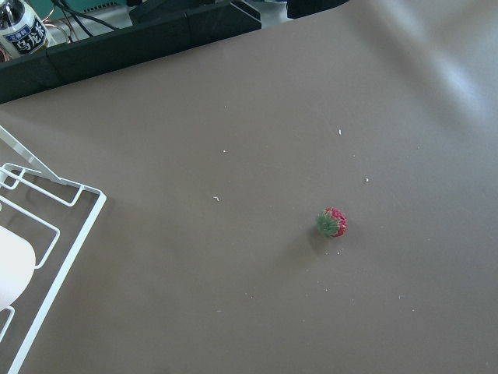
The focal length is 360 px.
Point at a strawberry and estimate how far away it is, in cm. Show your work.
Position in the image: (332, 221)
Endpoints: (322, 213), (343, 234)
Size in the image = sqrt((343 - 322)**2 + (234 - 213)**2) = 30 px
Actual size ~ 3.0 cm
Depth = focal length * actual size / size in the image = 360 * 3.0 / 30 = 36.0 cm
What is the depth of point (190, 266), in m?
0.39
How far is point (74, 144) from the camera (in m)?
0.45
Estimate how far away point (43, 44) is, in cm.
47.5
